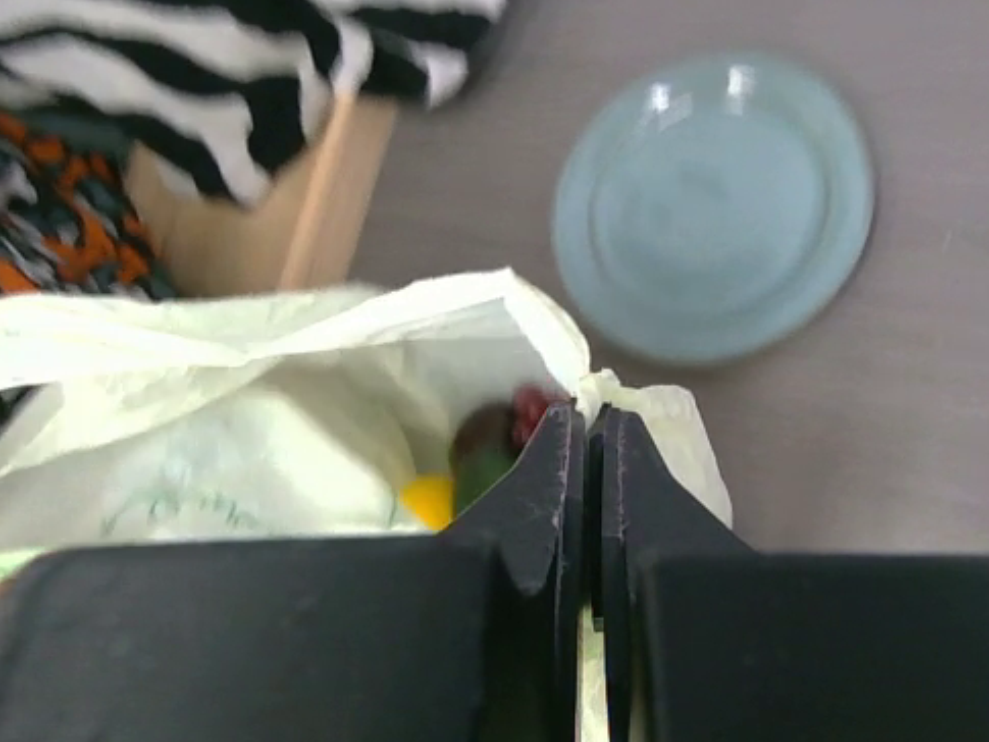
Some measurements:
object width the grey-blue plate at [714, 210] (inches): 8.5
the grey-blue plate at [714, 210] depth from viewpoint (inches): 21.1
